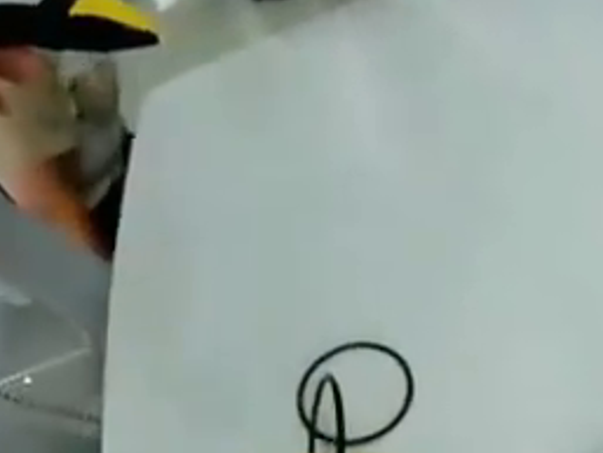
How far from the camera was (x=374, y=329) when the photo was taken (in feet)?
0.64

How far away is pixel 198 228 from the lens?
0.939ft

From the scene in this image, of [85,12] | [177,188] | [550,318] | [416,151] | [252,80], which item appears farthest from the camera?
[252,80]

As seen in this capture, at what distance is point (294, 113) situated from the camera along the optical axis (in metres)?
0.35

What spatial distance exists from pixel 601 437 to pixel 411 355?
77mm

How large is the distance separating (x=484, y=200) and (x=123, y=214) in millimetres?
237

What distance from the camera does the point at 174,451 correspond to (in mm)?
181

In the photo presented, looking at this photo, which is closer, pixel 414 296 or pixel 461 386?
pixel 461 386

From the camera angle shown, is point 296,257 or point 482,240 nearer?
point 482,240

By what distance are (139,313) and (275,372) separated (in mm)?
93

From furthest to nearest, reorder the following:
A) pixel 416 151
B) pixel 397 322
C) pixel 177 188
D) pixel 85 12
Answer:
pixel 177 188 > pixel 416 151 > pixel 85 12 > pixel 397 322

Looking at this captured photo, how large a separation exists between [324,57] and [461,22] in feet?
0.40

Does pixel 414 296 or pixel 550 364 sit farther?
pixel 414 296

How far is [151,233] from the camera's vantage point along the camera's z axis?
11.81 inches

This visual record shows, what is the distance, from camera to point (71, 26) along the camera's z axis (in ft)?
0.72

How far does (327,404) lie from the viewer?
176 millimetres

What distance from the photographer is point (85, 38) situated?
0.744 ft

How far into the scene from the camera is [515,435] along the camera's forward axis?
0.463 ft

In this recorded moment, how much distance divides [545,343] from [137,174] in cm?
31.1

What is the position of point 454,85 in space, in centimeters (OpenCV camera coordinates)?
(10.0, -9.3, 30.9)

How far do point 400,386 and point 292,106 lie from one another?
24.4 centimetres

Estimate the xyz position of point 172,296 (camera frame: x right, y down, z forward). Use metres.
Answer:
(-0.067, 0.037, 0.250)

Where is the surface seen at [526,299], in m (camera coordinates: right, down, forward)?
(0.087, 0.029, 0.177)
